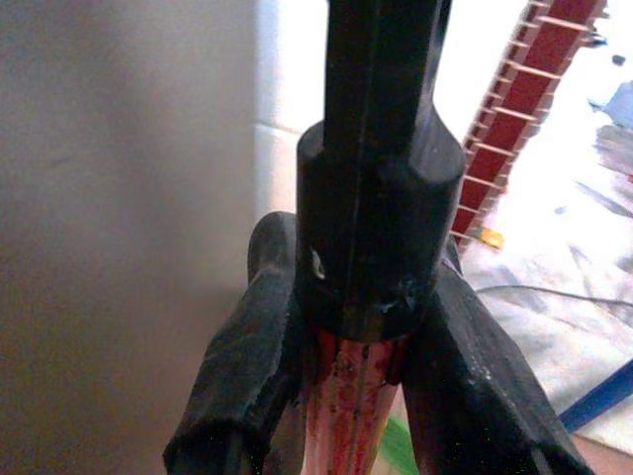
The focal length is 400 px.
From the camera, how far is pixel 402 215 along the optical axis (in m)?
0.05

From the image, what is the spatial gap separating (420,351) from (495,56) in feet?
1.45

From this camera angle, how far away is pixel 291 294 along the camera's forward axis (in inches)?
2.78

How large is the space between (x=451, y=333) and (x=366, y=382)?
0.02m

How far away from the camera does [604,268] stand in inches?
43.16

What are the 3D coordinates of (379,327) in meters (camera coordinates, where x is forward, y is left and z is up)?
(0.065, -0.010, -0.015)

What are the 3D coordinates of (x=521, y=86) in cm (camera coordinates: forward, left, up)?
(42.7, -21.8, 16.1)

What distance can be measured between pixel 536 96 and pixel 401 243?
1.501 feet

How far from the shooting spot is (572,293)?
3.352 feet

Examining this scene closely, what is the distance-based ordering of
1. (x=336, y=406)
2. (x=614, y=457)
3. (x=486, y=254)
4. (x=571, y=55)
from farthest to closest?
(x=486, y=254) > (x=614, y=457) > (x=571, y=55) > (x=336, y=406)

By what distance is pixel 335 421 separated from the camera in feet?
0.28

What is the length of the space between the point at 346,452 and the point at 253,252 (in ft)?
0.17

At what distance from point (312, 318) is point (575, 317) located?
111.7cm

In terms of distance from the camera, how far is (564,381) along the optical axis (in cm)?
85.7

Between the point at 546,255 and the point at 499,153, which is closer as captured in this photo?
the point at 499,153

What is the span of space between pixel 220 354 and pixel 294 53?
492 mm

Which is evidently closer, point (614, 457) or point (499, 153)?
point (499, 153)

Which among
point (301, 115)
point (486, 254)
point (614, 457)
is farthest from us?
point (486, 254)

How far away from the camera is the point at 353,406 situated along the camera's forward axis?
81mm

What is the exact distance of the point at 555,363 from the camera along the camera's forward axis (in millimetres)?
883

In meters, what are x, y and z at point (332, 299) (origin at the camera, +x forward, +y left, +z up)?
(0.063, -0.002, -0.010)

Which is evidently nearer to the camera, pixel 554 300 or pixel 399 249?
pixel 399 249

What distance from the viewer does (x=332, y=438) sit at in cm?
9.2
